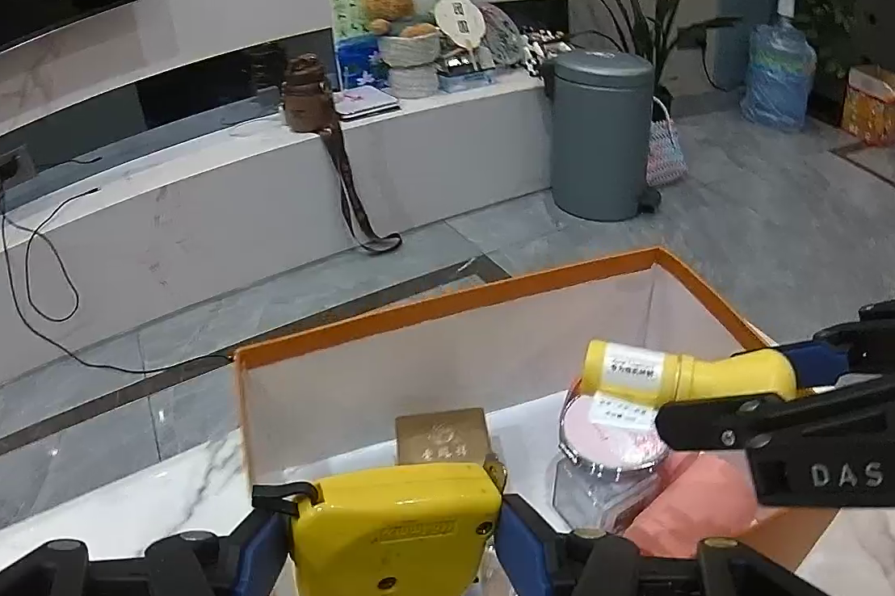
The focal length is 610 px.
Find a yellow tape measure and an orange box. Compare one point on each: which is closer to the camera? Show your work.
Yellow tape measure: at (387, 545), depth ≈ 13.5 cm
Orange box: at (435, 314), depth ≈ 36.7 cm
Depths: 13.5 < 36.7
Closer: yellow tape measure
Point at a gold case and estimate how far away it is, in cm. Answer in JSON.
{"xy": [443, 437], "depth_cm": 36.1}
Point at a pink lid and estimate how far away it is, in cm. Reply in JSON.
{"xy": [610, 440], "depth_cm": 33.2}
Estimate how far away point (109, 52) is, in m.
1.13
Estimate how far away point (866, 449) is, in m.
0.10
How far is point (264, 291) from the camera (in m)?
1.34
